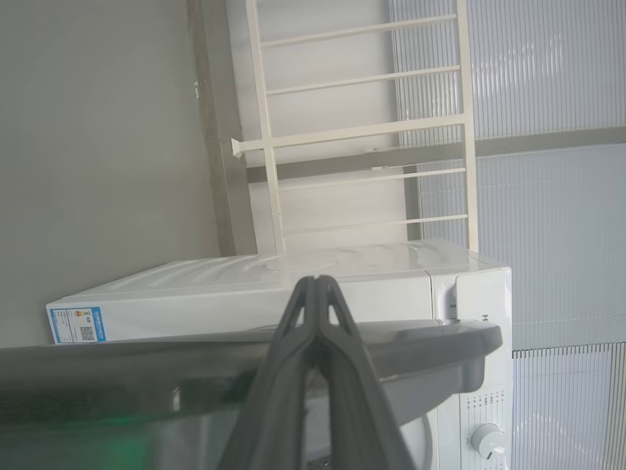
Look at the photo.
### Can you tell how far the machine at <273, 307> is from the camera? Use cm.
I'd estimate 48.1 centimetres.

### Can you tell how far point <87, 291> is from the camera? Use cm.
I'd estimate 58.7 centimetres.

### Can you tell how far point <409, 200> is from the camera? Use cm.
I'd estimate 113.4 centimetres.

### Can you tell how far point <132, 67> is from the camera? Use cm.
I'd estimate 82.4 centimetres.

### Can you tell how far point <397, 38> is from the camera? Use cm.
I'd estimate 104.6 centimetres.

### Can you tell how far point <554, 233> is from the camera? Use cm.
I'd estimate 111.5 centimetres.

